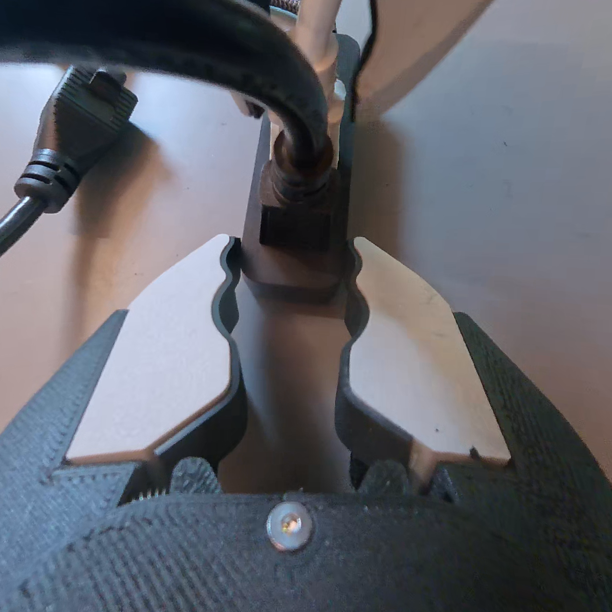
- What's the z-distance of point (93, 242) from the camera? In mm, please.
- Approximately 155 millimeters.
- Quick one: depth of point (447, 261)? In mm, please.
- Maybe 162 millimeters.
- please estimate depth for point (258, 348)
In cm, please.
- Point (258, 348) sits about 14.9 centimeters away.
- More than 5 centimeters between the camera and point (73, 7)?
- No
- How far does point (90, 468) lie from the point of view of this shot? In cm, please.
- Maybe 6.2 centimeters.
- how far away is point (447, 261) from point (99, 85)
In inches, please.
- Looks like 6.4 inches.
